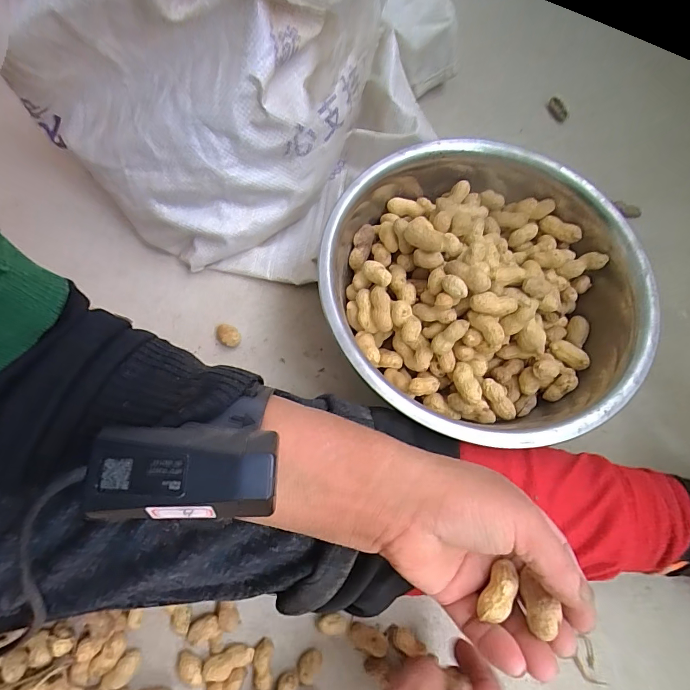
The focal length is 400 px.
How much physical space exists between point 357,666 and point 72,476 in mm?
264

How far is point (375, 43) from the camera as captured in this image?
0.406 meters

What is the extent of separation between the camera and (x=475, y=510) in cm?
18.0

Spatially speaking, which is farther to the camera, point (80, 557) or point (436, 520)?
point (80, 557)

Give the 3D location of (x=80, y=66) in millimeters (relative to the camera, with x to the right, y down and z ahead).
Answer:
(-198, -209, 297)

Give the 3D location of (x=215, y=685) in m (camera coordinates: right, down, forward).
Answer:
(-0.091, 0.240, 0.279)

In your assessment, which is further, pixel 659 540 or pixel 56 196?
pixel 56 196

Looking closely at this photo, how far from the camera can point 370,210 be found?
380 mm

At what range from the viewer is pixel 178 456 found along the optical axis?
0.472 feet

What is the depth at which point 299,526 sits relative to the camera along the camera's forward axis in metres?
0.195

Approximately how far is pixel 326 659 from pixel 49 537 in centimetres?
21.2

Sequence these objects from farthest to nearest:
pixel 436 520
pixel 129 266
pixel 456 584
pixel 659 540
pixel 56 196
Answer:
pixel 56 196
pixel 129 266
pixel 659 540
pixel 456 584
pixel 436 520

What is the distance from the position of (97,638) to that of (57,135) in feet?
1.334

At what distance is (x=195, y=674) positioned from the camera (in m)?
0.278

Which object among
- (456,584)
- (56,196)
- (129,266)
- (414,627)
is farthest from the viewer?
(56,196)

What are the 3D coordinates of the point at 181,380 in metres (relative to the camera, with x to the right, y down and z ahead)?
(-0.078, 0.017, 0.189)

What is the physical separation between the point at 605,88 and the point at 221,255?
0.542 meters

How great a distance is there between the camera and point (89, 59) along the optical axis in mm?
292

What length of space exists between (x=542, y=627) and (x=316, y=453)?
138 millimetres

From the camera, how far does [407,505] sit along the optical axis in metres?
0.185

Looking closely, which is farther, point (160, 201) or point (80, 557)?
point (160, 201)

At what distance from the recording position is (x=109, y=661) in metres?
0.278

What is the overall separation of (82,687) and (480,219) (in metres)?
0.467
